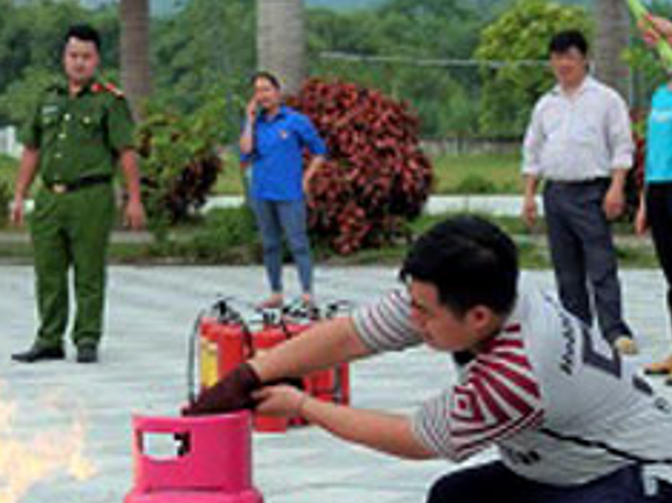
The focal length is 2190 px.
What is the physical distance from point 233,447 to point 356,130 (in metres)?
16.9

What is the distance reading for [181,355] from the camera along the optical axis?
13395 millimetres

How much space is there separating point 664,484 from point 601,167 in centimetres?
653

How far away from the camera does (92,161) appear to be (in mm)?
12847

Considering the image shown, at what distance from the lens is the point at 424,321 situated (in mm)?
4993

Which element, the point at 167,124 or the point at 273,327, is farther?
the point at 167,124

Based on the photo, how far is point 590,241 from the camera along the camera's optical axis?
38.4ft

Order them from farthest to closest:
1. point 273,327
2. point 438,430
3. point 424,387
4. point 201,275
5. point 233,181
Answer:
point 233,181 > point 201,275 > point 424,387 > point 273,327 > point 438,430

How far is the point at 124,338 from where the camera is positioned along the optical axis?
1469 centimetres

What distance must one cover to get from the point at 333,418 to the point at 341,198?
17.0m

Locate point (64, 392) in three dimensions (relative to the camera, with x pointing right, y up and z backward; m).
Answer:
(-1.44, -0.75, -11.57)

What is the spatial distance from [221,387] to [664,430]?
1.06m

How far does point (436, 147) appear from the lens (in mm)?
62848

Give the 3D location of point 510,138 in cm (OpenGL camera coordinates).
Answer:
(484, 313, -6094)

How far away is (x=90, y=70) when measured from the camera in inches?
504

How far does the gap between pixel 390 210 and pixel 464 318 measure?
57.0ft

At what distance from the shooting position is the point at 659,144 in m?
11.6

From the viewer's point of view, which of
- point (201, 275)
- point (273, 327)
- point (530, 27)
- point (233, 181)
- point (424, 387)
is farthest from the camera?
point (530, 27)

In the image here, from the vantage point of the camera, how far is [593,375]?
5.08m

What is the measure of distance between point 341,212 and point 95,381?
33.0ft

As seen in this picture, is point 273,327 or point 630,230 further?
point 630,230

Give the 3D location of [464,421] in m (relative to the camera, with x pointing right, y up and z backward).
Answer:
(0.29, -0.38, -4.93)

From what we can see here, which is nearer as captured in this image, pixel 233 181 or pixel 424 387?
pixel 424 387
